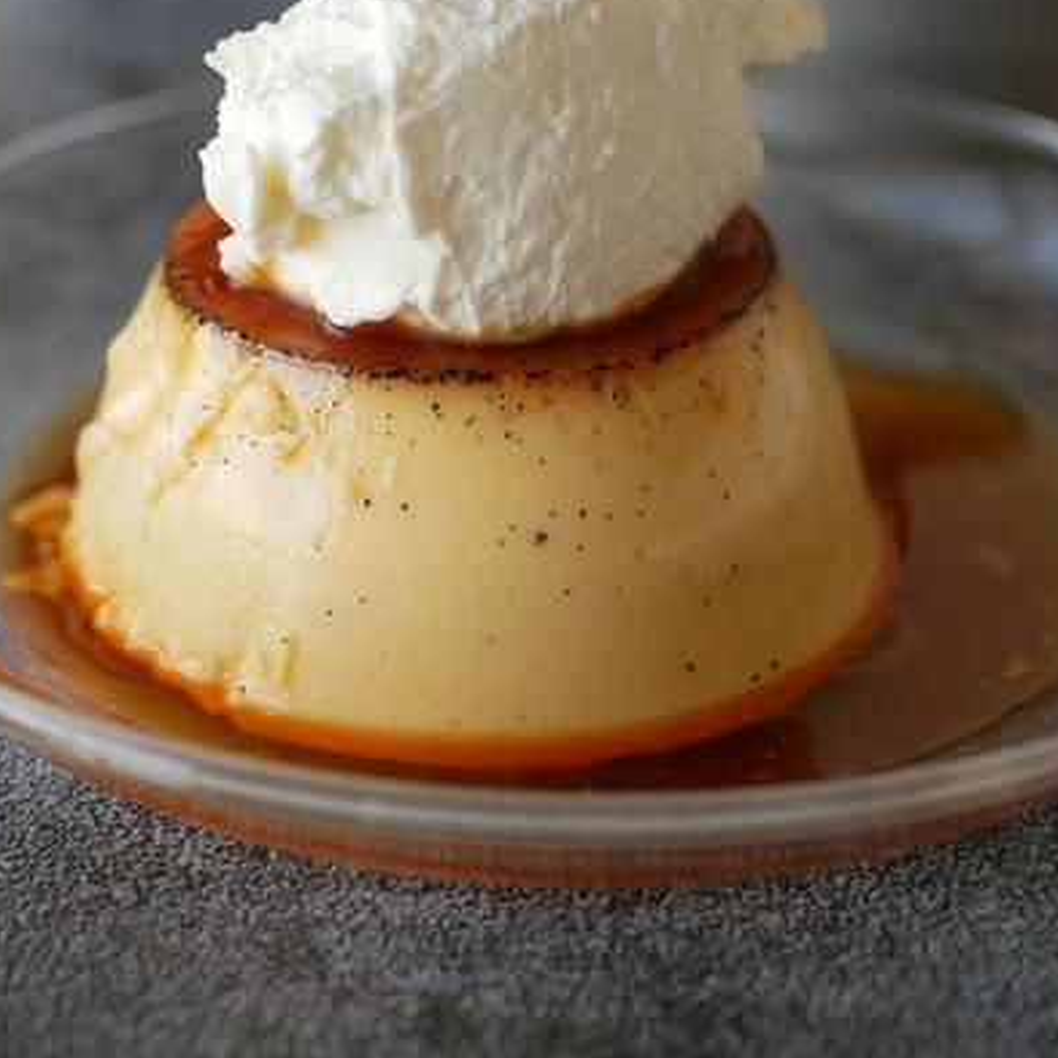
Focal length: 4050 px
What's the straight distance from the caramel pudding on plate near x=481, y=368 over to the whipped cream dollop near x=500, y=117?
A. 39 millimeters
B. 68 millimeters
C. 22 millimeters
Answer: C
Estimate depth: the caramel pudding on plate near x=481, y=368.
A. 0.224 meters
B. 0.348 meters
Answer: B
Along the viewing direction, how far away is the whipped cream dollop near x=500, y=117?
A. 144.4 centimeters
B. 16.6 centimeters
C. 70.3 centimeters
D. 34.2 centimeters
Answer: D
